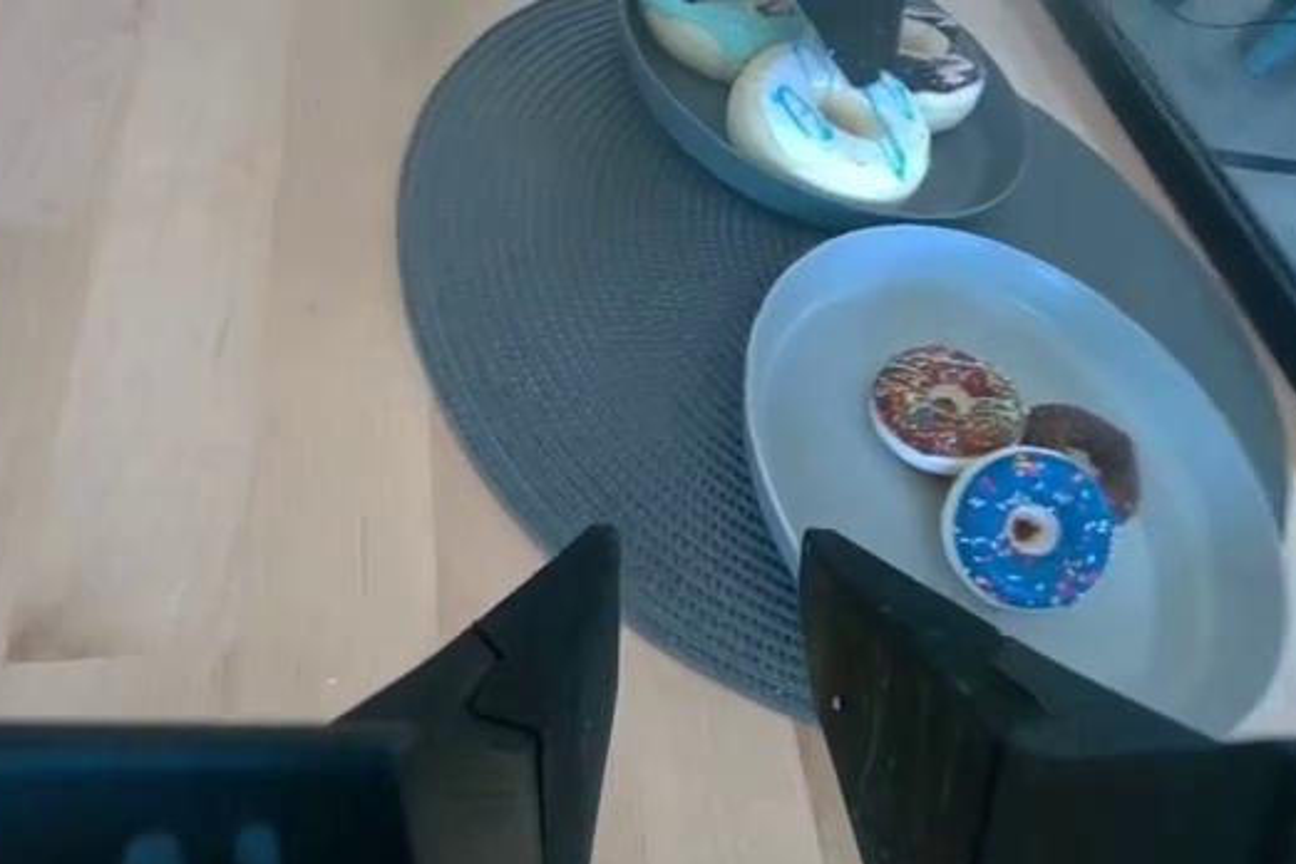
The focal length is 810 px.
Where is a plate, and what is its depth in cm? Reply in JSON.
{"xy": [1170, 634], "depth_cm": 26.2}
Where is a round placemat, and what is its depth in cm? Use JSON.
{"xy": [592, 261], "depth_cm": 28.4}
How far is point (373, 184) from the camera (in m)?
0.28
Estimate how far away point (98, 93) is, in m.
0.26
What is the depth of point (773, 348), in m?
0.27
